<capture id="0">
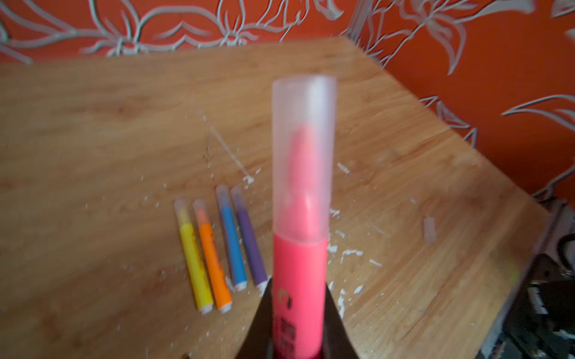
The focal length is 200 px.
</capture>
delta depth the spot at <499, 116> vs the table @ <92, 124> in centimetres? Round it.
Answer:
About 20 cm
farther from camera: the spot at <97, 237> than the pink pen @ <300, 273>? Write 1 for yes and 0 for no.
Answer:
1
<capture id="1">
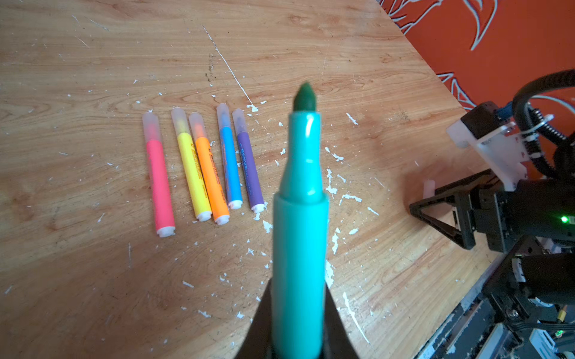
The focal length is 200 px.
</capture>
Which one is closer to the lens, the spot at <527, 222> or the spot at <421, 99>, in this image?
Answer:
The spot at <527, 222>
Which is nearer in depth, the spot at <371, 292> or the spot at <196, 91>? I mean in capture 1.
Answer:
The spot at <371, 292>
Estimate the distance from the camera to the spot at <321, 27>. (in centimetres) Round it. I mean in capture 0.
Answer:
About 67 cm
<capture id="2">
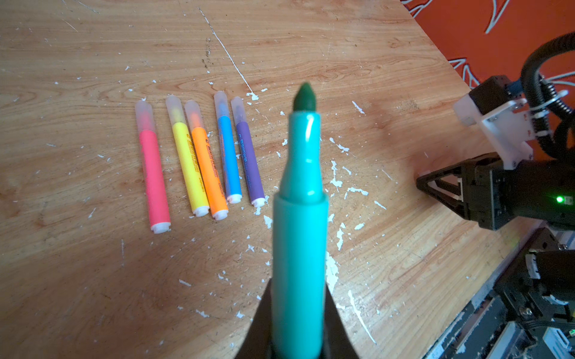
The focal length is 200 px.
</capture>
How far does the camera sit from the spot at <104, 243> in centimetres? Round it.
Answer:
About 17 cm
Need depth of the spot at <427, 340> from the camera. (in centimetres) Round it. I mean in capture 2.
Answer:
About 22 cm
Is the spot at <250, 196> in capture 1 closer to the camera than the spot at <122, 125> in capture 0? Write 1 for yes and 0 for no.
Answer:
1
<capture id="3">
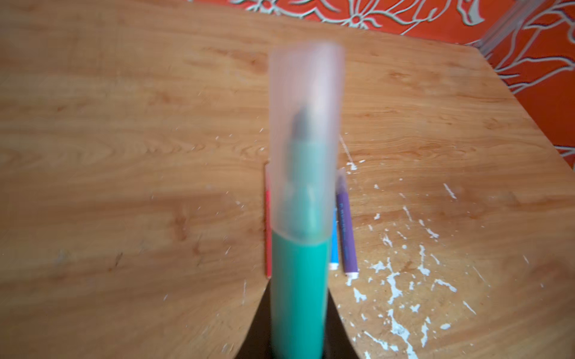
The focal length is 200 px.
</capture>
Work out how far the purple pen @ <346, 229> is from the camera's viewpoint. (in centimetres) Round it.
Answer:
About 26 cm
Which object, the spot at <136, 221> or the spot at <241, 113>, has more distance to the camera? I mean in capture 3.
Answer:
The spot at <241, 113>
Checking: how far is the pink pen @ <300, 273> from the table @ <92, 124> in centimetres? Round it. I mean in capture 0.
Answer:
About 42 cm
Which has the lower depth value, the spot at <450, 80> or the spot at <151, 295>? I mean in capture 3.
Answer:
The spot at <151, 295>
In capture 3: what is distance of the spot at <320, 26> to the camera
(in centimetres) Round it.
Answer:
About 47 cm
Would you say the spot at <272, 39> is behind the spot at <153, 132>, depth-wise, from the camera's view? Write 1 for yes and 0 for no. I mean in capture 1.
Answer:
1
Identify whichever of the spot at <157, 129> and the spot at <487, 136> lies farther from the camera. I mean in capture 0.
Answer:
The spot at <487, 136>
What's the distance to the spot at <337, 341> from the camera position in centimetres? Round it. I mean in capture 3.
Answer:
About 7 cm
